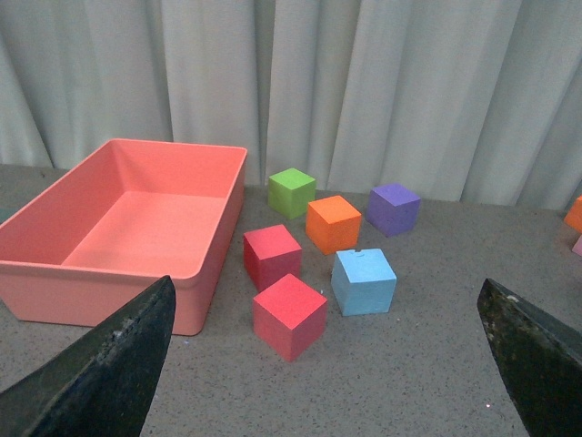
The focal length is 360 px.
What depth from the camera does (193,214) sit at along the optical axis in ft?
2.082

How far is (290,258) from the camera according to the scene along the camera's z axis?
1.550ft

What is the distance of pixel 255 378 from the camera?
380 mm

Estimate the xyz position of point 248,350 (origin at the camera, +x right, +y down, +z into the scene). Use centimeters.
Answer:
(-4.7, 14.2, 40.8)

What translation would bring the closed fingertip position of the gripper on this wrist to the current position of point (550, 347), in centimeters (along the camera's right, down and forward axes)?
(4.4, 0.7, -2.7)

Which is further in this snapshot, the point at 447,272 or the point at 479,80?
the point at 479,80

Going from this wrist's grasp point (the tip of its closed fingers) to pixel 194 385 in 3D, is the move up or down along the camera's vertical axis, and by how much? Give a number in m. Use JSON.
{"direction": "down", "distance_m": 0.147}

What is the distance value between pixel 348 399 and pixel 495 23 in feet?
1.871

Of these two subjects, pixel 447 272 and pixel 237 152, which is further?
pixel 237 152

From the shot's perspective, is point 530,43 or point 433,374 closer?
point 433,374

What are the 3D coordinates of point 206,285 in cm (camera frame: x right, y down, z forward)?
(-9.6, 7.1, 41.8)

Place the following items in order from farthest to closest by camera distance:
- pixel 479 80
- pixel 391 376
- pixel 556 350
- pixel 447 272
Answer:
pixel 479 80 > pixel 447 272 > pixel 391 376 > pixel 556 350

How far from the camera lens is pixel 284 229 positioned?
1.655ft

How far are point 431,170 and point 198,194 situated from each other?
443 millimetres

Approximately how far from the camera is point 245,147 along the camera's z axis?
68.9cm

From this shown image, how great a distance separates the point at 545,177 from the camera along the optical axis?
27.63 inches

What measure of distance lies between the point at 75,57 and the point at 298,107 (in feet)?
1.350

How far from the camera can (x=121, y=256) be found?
53.2cm

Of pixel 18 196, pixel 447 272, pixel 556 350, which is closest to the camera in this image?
pixel 556 350

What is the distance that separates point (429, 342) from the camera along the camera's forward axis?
43.0 centimetres

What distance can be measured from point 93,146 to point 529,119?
0.830 m

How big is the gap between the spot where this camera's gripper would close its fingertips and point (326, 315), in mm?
372

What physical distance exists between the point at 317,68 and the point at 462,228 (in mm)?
378

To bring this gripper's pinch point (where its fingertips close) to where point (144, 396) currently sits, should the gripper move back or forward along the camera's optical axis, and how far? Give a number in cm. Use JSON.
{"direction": "back", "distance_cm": 1.8}

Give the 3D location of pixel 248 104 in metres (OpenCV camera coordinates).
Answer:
(-0.074, -0.212, 0.643)

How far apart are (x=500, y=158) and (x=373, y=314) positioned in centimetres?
43.3

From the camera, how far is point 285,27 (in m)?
0.555
